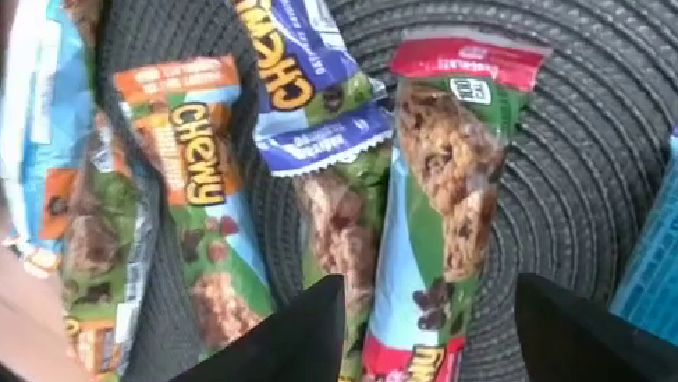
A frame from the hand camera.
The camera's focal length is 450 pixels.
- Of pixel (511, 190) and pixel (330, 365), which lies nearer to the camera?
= pixel (330, 365)
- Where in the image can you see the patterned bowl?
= no patterned bowl in view
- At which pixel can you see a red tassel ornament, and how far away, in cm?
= not found
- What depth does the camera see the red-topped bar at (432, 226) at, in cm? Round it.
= 11
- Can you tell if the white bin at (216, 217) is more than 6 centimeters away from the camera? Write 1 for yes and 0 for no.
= not in this picture
